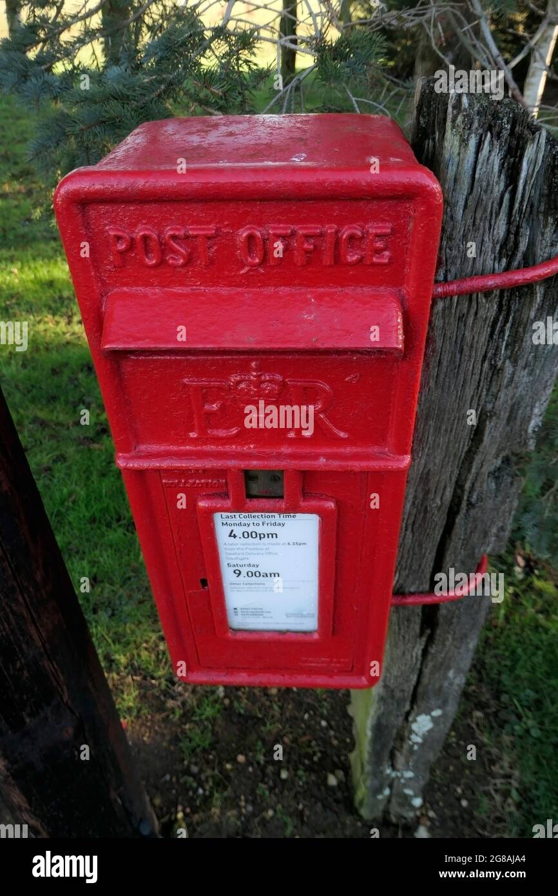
- Order the red metal strap @ x=442, y=597 and point x=350, y=415 by distance to the camera: which is closest?
- point x=350, y=415
- Order the white information label @ x=270, y=570 and the post box lid @ x=262, y=142 by distance to the camera: which is closest?
- the post box lid
- Order the post box @ x=261, y=374 and point x=255, y=479 by distance to the camera: which is closest?
- the post box @ x=261, y=374
- Estimate depth: the mail slot hood @ x=254, y=320. Answer in centimeters.
- 52.8 cm
